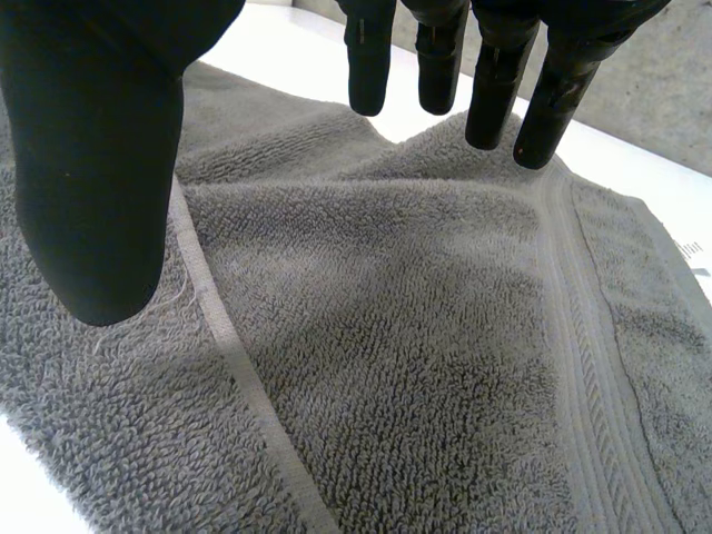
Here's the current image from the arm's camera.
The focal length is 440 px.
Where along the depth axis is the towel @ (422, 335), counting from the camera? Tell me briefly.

Close to 17.7 cm.

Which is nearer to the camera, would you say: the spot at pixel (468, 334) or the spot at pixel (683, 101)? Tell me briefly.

The spot at pixel (468, 334) is in front.

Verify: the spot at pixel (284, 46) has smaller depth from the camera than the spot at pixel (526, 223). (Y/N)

N

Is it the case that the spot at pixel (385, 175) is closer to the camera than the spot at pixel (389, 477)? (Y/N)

N

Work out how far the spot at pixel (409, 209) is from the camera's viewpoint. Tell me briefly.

The spot at pixel (409, 209) sits about 23.7 cm away.

